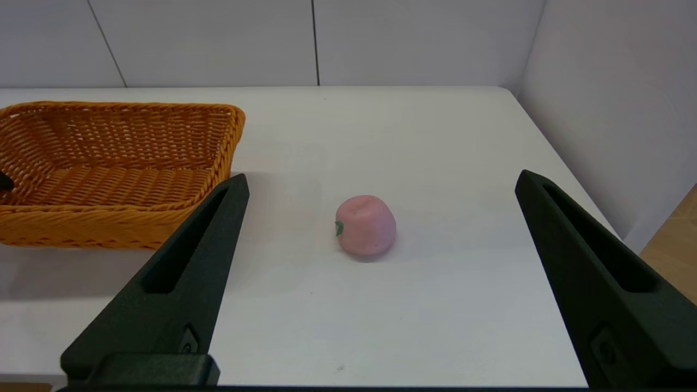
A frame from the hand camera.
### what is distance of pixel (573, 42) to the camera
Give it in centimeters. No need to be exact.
That's 50cm.

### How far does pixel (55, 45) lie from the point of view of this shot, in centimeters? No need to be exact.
It's roughly 65cm from the lens.

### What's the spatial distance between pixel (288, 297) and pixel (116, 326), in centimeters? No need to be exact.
Somewhere around 26cm.

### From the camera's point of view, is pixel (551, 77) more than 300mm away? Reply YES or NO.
YES.

